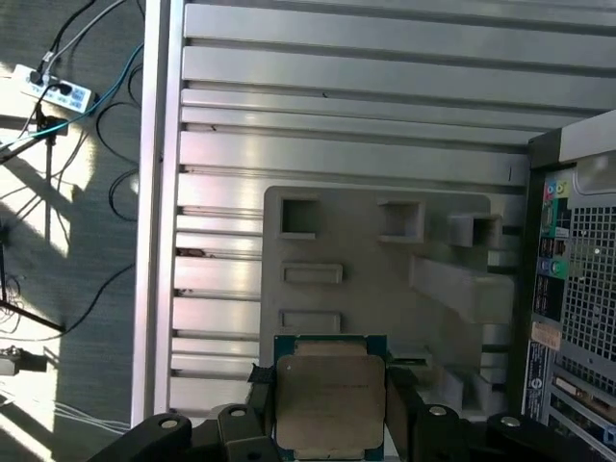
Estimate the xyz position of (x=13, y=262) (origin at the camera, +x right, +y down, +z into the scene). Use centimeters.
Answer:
(-91.3, 8.0, 117.7)

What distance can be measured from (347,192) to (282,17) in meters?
0.177

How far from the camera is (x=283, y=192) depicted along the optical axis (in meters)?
0.331

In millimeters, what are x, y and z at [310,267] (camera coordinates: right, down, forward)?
(4, 28, 351)

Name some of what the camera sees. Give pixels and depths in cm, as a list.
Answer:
- grey fixture tray (385,260): 36.5 cm

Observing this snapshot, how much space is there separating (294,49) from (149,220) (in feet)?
0.698

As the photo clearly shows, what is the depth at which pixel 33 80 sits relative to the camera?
43.74 inches

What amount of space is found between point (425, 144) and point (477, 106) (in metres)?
0.065

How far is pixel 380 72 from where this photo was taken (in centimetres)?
36.2

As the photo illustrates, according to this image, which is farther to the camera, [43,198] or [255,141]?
[43,198]

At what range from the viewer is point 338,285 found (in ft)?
1.195

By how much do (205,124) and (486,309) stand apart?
28.9 centimetres

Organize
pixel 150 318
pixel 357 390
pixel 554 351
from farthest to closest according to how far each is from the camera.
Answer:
pixel 150 318, pixel 554 351, pixel 357 390

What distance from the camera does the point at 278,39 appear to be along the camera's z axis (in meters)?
0.359

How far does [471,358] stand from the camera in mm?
373

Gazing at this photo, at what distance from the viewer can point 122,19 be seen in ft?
3.757

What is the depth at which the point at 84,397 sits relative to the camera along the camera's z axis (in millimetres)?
1211

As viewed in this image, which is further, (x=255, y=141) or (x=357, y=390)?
(x=255, y=141)
